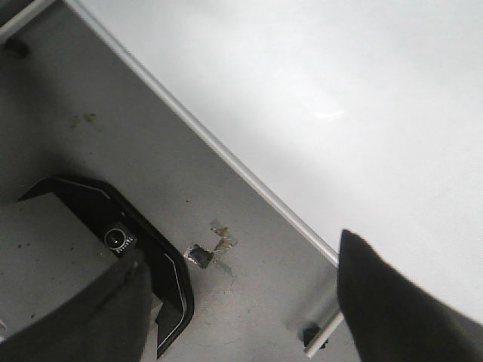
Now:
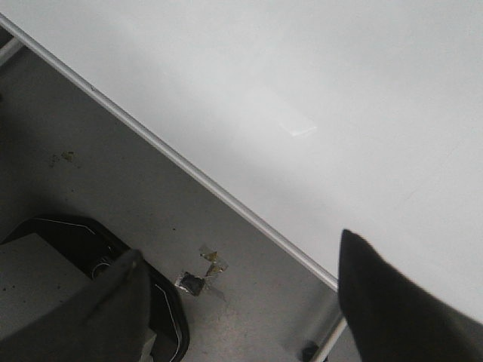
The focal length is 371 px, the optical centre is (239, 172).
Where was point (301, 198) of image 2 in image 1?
[327, 183]
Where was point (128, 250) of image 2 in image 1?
[141, 217]
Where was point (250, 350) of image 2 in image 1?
[253, 325]
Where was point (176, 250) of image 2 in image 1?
[188, 222]
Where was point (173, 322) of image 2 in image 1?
[180, 291]
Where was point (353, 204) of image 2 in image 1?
[382, 194]
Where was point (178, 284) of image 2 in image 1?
[187, 255]
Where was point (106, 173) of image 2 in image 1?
[124, 139]
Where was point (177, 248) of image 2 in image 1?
[189, 220]
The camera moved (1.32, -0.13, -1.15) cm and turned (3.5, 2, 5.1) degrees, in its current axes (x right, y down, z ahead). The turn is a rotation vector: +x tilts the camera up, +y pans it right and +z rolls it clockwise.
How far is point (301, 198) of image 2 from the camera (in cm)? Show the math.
Same point in image 1: (327, 183)
Lens distortion: small
With the camera's turn undone = (327, 183) rotated by (-3.5, -2, -5.1) degrees = (315, 198)
Parallax in x = 315 − 301 = 14 px
Pixels from centre = 315 − 239 = 76 px
Depth = (focal length × move right − pixels from centre × move ahead) / parallax = (371 × 1.32 − 76 × (-1.15)) / 14 = (489.72 − (-87.4)) / 14 = 577.12 / 14 = 41.2 cm
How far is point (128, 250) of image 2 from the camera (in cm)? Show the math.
Same point in image 1: (141, 217)
Lens distortion: small
With the camera's turn undone = (141, 217) rotated by (-3.5, -2, -5.1) degrees = (131, 250)
Parallax in x = 131 − 128 = 3 px, too small to triangulate
Estimated depth ≈ 110.0 cm
